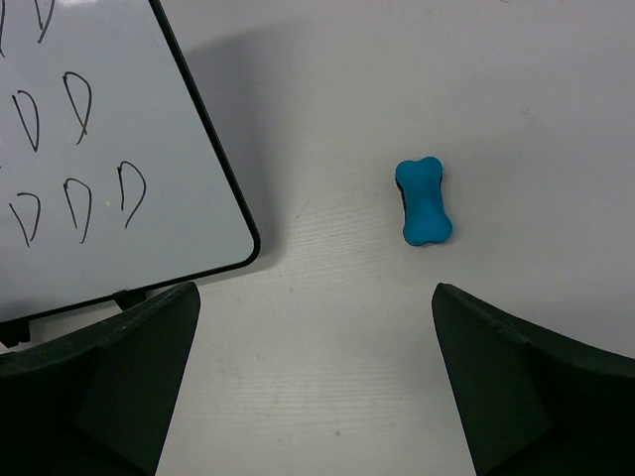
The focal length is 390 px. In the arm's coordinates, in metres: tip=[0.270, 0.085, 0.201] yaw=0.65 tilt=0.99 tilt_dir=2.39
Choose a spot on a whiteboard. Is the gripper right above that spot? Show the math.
Whiteboard: at (120, 193)
Spot straight below the gripper: (368, 280)
Offset right in the picture ≈ -0.192 m
Offset up in the picture ≈ 0.070 m
Picture right, in the arm's axes = (cos(yaw), sin(yaw)) = (cos(0.65), sin(0.65)) = (0.796, 0.605)
Picture up, in the arm's axes = (-sin(yaw), cos(yaw)) = (-0.605, 0.796)
Move = offset right × picture right + offset up × picture up = -0.192 × (0.796, 0.605) + 0.070 × (-0.605, 0.796) = (-0.195, -0.060) m
Goal = tip + move = (0.270, 0.085) + (-0.195, -0.060) = (0.075, 0.025) m
Length of the move = √((-0.195)² + (-0.060)²) = 0.204 m
Lined up (within 0.02 m)? 0.204 ≥ 0.02, so no
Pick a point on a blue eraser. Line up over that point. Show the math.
Blue eraser: at (429, 225)
Spot straight below the gripper: (368, 280)
Offset right in the picture ≈ 0.052 m
Offset up in the picture ≈ 0.043 m
Picture right, in the arm's axes = (cos(yaw), sin(yaw)) = (cos(0.65), sin(0.65)) = (0.796, 0.605)
Picture up, in the arm's axes = (-sin(yaw), cos(yaw)) = (-0.605, 0.796)
Move = offset right × picture right + offset up × picture up = 0.052 × (0.796, 0.605) + 0.043 × (-0.605, 0.796) = (0.015, 0.066) m
Goal = tip + move = (0.270, 0.085) + (0.015, 0.066) = (0.285, 0.151) m
Length of the move = √(0.015² + 0.066²) = 0.068 m
Already lined up (within 0.02 m)? 0.068 ≥ 0.02, so no
